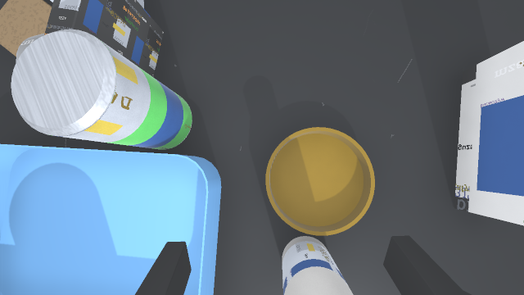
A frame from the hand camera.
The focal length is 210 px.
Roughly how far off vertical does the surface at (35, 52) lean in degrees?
90 degrees
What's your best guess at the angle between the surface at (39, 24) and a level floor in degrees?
0 degrees
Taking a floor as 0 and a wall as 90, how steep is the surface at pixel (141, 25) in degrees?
90 degrees
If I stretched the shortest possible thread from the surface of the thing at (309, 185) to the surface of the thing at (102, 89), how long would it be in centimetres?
9.5 cm
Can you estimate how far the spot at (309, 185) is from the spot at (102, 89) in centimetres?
18.8 cm
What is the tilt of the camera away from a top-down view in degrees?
6 degrees
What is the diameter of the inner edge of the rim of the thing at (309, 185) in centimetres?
9.7 cm
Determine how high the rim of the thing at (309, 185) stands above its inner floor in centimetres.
1.7 cm
